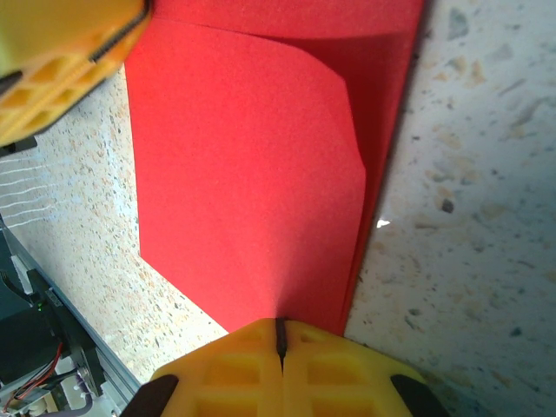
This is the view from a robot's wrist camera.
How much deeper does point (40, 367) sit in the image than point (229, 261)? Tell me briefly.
The gap is 240 mm.
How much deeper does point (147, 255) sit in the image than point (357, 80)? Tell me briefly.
The gap is 92 mm.
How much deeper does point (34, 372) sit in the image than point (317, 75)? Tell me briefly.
The gap is 277 mm.
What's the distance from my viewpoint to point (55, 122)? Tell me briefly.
About 118 mm from the camera.
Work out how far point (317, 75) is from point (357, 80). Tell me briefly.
8 mm or so.
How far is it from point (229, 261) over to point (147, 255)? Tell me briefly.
~63 mm
